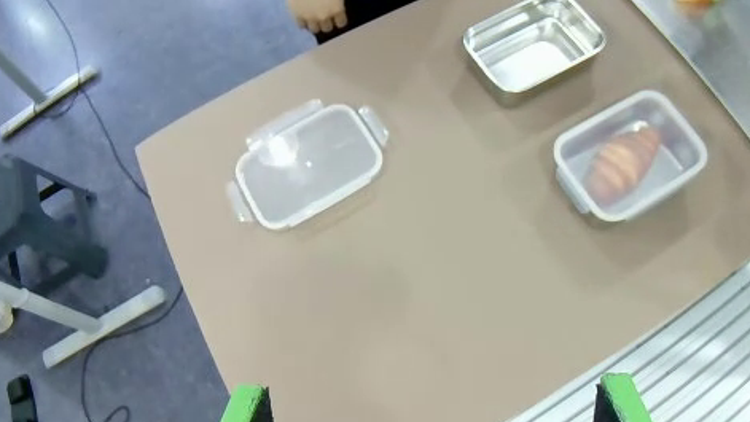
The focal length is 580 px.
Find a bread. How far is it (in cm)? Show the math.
Pixel: (623, 161)
Opposite edges: (605, 144), (640, 179)
Apparent size = √((640 - 605)² + (179 - 144)²) = 49 px
Actual size ≈ 6.5 cm
Distance from the camera = focal length × actual size / apparent size = 580 × 6.5 / 49 = 76.9 cm
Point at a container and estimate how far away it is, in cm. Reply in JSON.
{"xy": [680, 158], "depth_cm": 73.9}
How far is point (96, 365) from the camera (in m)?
1.564
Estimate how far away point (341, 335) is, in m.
0.693
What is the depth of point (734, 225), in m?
0.728
